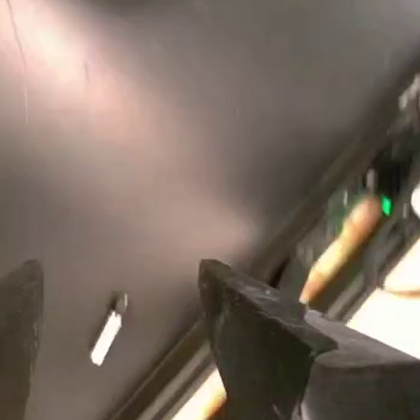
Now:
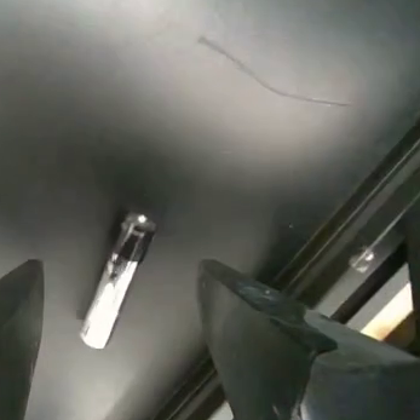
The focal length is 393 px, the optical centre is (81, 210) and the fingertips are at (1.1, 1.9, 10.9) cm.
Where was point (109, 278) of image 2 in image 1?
[109, 322]
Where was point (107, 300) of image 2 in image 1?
[106, 333]
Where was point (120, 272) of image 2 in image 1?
[115, 320]
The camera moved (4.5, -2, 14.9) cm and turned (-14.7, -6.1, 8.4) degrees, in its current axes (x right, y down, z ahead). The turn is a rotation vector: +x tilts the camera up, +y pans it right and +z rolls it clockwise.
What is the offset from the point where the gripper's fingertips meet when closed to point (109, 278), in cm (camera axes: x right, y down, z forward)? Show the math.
Same point in image 1: (109, 322)
Lens distortion: small
Corrected for the turn = (109, 322) rotated by (14.7, 6.1, -8.4) degrees = (158, 211)
Parallax in y = 211 - 278 = -67 px
Pixels from centre = 211 - 210 = 1 px
Depth = (focal length * move down - pixels from centre * move ahead) / parallax = (393 * (-2) - 1 * 14.9) / (-67) = (-786 - 14.9) / (-67) = -800.9 / (-67) = 12.0 cm
Right of the camera = (x - centre x) * depth / focal length = (109 - 81) * 12.0 / 393 = 0.9 cm
Down from the camera = (y - centre y) * depth / focal length = (278 - 210) * 12.0 / 393 = 2.1 cm
From the fingertips = (right, down, depth) - fingertips = (0.9, 2.1, 12.0) - (1.1, 1.9, 10.9) = (-0.2, 0.2, 1.1) cm
Is that point where the fingertips would close? maybe
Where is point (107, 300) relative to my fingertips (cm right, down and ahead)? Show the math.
Same point in image 1: (106, 333)
Lens distortion: small
Corrected for the turn = (106, 333) rotated by (14.7, 6.1, -8.4) degrees = (157, 222)
Parallax in y = 222 - 300 = -78 px
Pixels from centre = 222 - 210 = 12 px
Depth = (focal length * move down - pixels from centre * move ahead) / parallax = (393 * (-2) - 12 * 14.9) / (-78) = (-786 - 178.8) / (-78) = -964.8 / (-78) = 12.4 cm
Right of the camera = (x - centre x) * depth / focal length = (107 - 81) * 12.4 / 393 = 0.8 cm
Down from the camera = (y - centre y) * depth / focal length = (300 - 210) * 12.4 / 393 = 2.8 cm
From the fingertips = (right, down, depth) - fingertips = (0.8, 2.8, 12.4) - (1.1, 1.9, 10.9) = (-0.3, 0.9, 1.5) cm
Is that point where the fingertips would close? maybe
